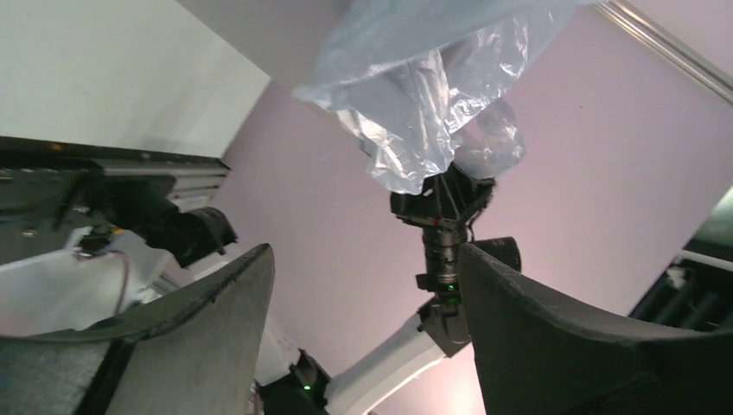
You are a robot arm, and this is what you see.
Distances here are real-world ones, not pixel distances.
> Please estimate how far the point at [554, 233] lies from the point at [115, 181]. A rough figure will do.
I'd say 82 centimeters.
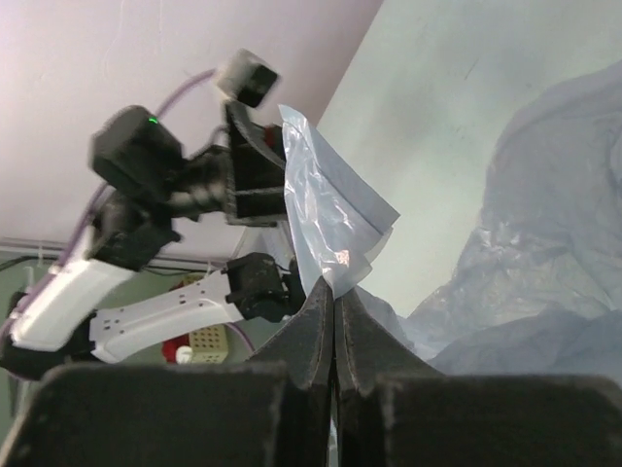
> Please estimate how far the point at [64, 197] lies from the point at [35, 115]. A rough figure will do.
I'd say 16 centimeters.
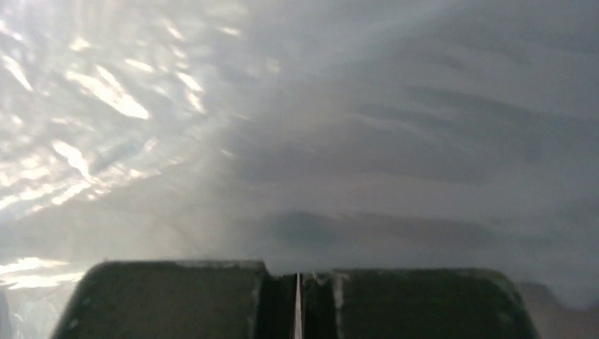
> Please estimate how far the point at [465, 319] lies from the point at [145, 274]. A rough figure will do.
I'd say 3 centimeters.
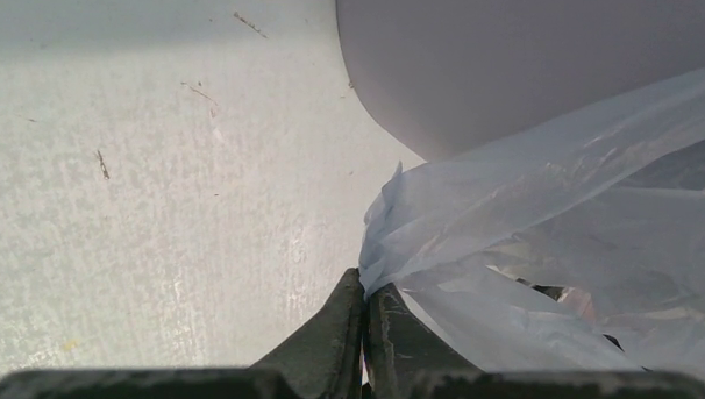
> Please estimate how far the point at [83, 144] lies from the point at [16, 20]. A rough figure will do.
I'd say 4 centimeters.
